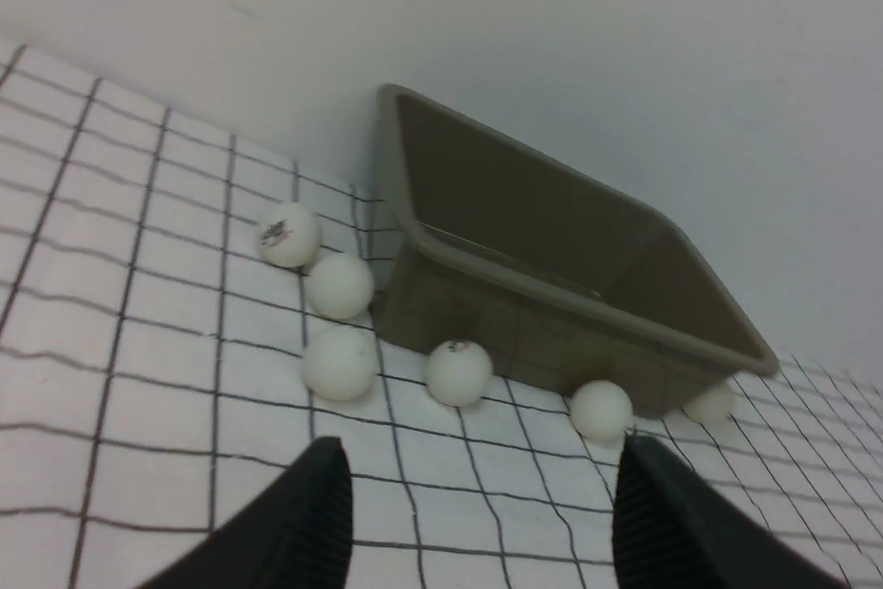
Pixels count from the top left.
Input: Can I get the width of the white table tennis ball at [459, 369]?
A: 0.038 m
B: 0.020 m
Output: A
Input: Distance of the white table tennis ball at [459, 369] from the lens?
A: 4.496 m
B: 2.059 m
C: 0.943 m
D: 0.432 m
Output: D
